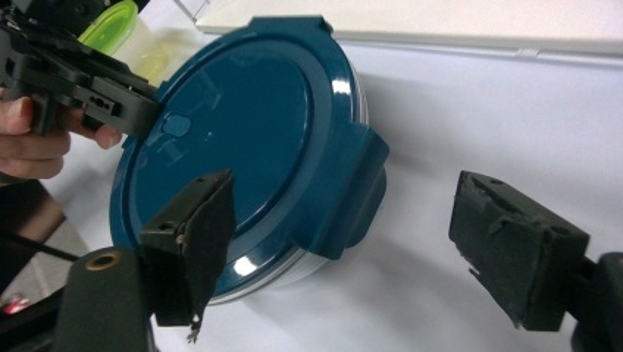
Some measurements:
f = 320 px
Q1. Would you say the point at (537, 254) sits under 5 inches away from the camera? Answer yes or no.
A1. yes

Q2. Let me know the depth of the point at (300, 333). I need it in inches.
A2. The point at (300, 333) sits about 6.5 inches away.

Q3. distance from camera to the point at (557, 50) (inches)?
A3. Maybe 6.4 inches.

